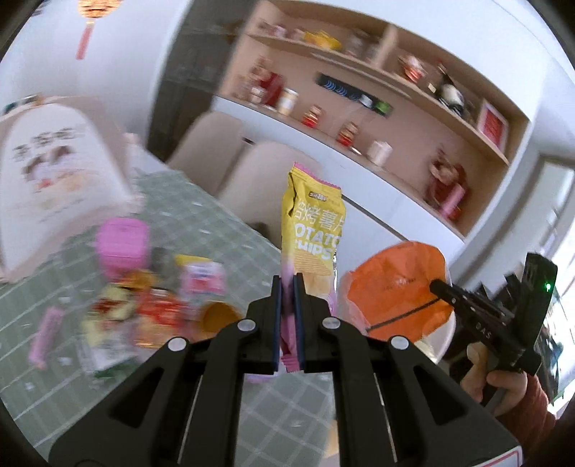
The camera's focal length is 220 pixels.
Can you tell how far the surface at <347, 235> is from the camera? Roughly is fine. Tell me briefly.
1.14 m or so.
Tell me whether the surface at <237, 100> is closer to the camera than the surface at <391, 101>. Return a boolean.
False
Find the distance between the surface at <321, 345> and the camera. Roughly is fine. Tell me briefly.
The depth is 0.07 m.
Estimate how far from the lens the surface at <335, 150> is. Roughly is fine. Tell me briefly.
Close to 1.01 m.
